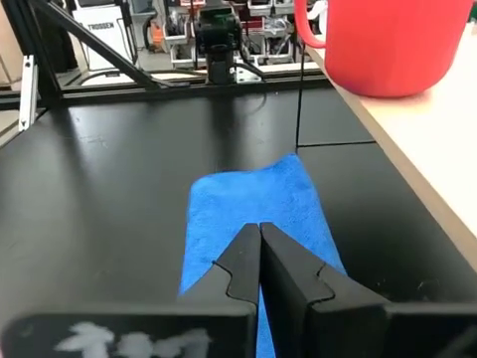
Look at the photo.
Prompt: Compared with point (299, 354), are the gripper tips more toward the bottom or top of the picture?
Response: top

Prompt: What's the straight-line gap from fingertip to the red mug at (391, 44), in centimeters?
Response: 15.3 centimeters

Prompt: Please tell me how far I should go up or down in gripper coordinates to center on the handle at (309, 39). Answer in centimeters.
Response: up 7.2 centimeters

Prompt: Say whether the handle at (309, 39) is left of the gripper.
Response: no

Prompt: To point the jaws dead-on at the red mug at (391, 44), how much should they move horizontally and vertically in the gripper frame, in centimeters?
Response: right 8.6 centimeters, up 6.5 centimeters

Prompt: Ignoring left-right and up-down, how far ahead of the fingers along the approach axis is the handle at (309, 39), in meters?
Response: 0.185 meters

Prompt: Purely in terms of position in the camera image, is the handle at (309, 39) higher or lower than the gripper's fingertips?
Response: higher

